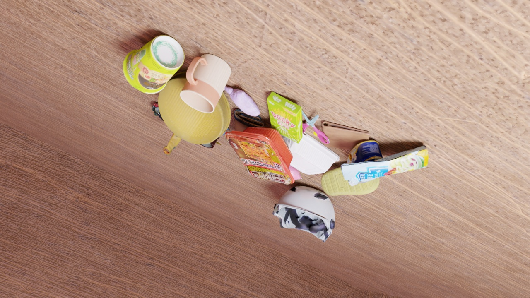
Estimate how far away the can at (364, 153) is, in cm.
95.1
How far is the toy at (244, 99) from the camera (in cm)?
94.7
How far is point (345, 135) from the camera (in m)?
0.931
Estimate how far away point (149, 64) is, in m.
0.808
